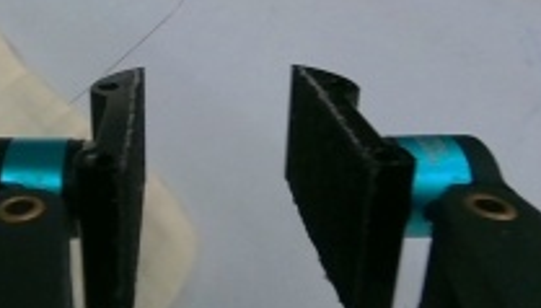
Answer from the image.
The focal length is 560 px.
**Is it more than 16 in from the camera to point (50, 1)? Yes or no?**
No.

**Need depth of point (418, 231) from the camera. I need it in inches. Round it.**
That's 3 in.

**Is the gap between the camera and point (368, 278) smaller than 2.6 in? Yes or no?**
No.

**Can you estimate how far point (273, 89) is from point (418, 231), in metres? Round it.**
Roughly 0.13 m in a straight line.

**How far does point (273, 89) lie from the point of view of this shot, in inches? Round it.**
The camera is 8 in from point (273, 89).

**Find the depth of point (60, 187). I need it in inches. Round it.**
Somewhere near 3 in.

